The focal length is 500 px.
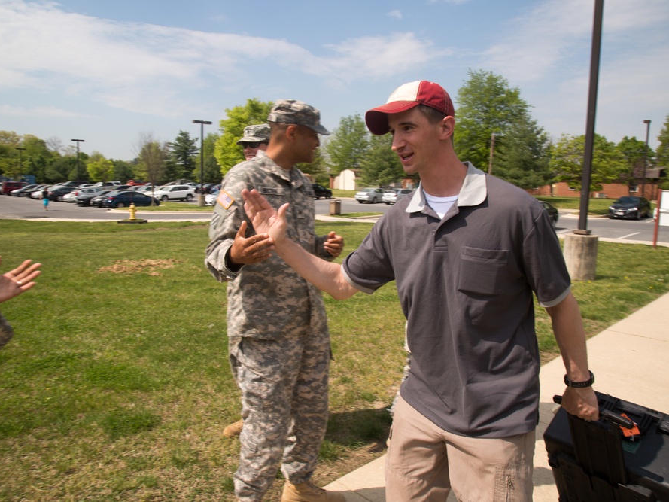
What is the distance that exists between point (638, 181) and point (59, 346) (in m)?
70.5

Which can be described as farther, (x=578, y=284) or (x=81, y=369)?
(x=578, y=284)

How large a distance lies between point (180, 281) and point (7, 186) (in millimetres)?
55607

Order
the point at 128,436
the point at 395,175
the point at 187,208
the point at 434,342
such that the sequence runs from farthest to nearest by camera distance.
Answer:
the point at 395,175 > the point at 187,208 > the point at 128,436 > the point at 434,342

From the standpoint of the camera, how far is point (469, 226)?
1.71m

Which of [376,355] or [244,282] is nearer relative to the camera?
[244,282]

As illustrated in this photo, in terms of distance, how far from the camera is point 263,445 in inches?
95.7

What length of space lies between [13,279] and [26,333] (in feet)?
12.3

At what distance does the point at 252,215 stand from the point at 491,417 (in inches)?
47.6

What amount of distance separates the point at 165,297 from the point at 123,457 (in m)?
4.25

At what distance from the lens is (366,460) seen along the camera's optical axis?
3212 millimetres

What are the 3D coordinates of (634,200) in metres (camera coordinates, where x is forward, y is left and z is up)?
(31.69, -18.63, 3.14)

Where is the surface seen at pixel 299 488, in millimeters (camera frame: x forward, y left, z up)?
(2683, 187, -1274)

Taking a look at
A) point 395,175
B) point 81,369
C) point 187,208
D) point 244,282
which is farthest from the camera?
point 395,175

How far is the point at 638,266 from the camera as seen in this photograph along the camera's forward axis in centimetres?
1137

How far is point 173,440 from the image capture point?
127 inches

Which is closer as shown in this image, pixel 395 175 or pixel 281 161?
pixel 281 161

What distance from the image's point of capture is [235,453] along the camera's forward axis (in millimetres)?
3138

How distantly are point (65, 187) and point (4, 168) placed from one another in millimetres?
38442

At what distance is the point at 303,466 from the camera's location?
8.87 feet

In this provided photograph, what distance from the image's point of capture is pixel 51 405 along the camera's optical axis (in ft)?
11.9

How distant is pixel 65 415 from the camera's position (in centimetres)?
350

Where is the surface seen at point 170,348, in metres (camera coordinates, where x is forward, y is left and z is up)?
(4.94, 1.64, -0.97)
